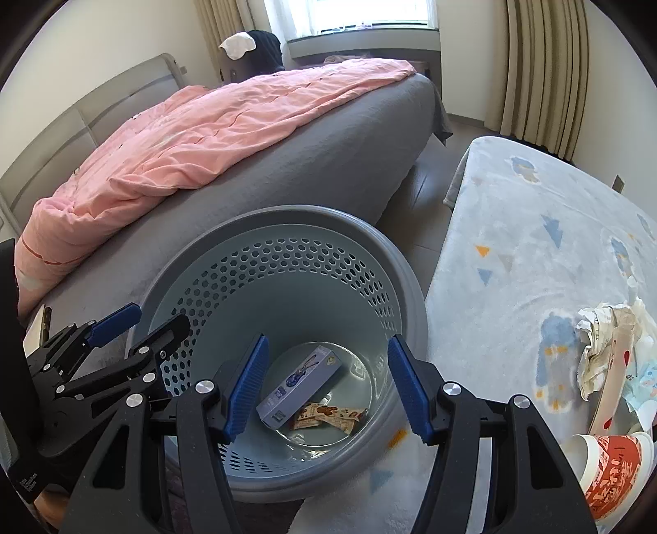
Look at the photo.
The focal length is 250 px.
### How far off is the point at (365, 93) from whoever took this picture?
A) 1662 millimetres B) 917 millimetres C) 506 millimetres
C

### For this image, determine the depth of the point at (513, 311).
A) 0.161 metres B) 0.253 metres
A

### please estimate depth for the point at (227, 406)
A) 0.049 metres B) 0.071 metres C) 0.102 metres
B

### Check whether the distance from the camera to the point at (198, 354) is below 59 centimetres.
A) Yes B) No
A

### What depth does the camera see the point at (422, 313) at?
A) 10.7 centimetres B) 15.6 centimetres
B

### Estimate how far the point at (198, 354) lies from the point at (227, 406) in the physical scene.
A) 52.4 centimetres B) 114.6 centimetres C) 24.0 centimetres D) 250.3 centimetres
C

